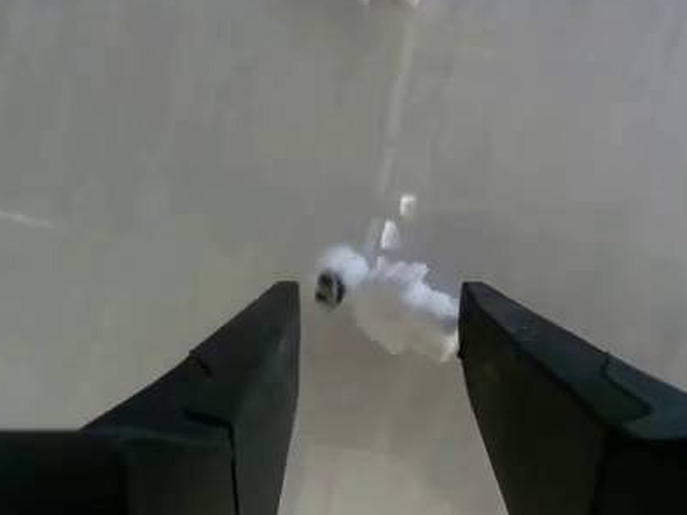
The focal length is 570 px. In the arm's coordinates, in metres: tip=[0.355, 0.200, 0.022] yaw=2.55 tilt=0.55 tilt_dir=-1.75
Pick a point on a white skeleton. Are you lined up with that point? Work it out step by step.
White skeleton: at (385, 295)
Where the gripper would land: (400, 314)
Error right in the image: about -0.003 m
Error up in the image: about 0.004 m
Image right, in the arm's axes = (cos(yaw), sin(yaw)) = (cos(2.55), sin(2.55)) = (-0.830, 0.558)
Image up, in the arm's axes = (-sin(yaw), cos(yaw)) = (-0.558, -0.830)
Move = error right * image right + error up * image up = -0.003 * (-0.830, 0.558) + 0.004 * (-0.558, -0.830) = (0.000, -0.005) m
Goal = tip + move = (0.355, 0.200) + (0.000, -0.005) = (0.355, 0.195) m
Distance to move = sqrt(0.000^2 + (-0.005)^2) = 0.005 m
Lined up (within 0.02 m)? 0.005 < 0.02, so yes
